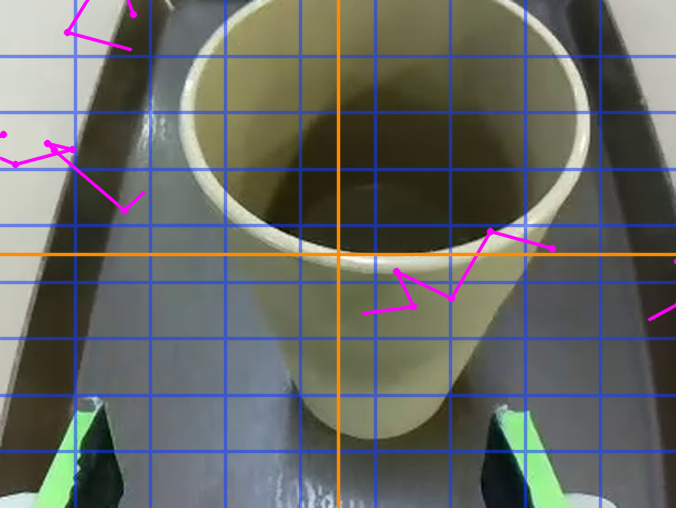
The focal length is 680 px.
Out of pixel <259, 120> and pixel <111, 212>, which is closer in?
Pixel <259, 120>
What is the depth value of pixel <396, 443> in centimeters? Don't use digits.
Twenty-six centimetres
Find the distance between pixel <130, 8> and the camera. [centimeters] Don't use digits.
Thirty-seven centimetres
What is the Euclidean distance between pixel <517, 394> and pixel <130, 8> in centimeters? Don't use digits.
Thirty centimetres
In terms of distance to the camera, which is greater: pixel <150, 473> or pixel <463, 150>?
Pixel <150, 473>
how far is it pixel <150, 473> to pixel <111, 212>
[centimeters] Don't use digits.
Thirteen centimetres
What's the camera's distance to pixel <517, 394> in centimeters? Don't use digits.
Twenty-seven centimetres
